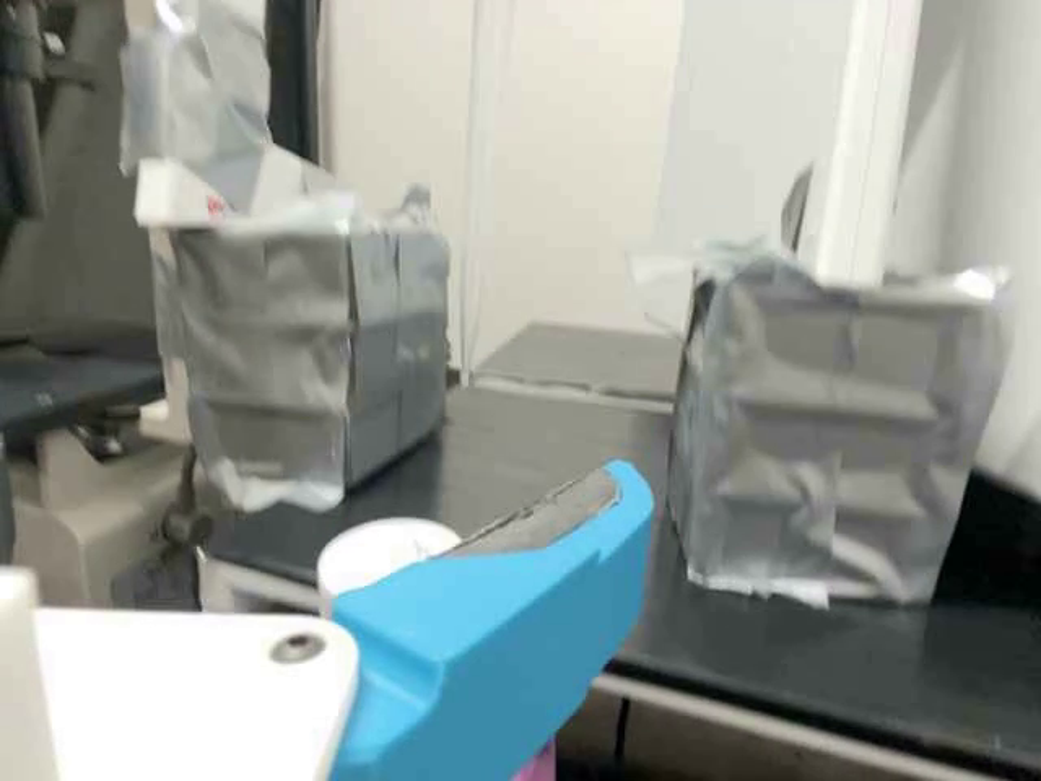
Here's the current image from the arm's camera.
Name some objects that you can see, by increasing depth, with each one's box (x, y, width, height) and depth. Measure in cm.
1. gray duct-taped box: [669, 249, 335, 355], 24.6 cm
2. gray duct-taped box: [120, 0, 152, 172], 29.0 cm
3. gray duct-taped box: [153, 195, 296, 314], 30.2 cm

